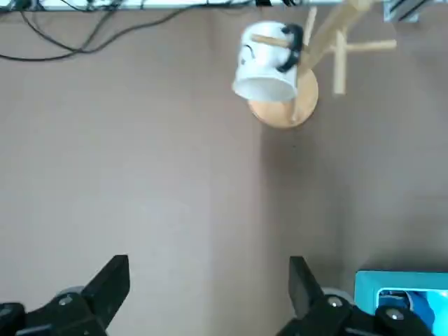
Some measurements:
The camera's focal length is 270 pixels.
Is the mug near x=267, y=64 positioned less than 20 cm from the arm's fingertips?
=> no
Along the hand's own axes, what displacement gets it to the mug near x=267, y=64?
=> 6.1 cm right; 16.9 cm up; 23.5 cm forward
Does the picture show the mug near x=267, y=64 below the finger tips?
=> no
